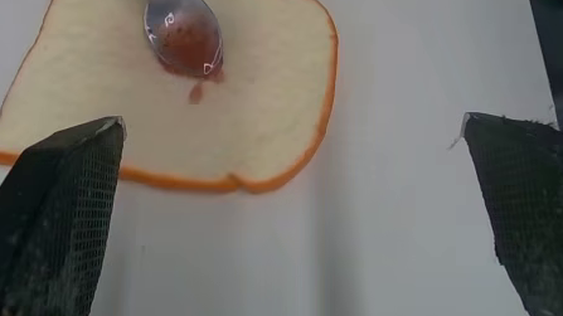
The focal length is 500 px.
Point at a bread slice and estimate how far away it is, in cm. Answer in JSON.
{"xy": [256, 127], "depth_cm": 20.2}
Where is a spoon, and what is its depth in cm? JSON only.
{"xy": [183, 30], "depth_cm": 21.6}
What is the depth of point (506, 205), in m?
0.08
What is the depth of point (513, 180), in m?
0.08
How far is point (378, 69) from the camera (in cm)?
22.7
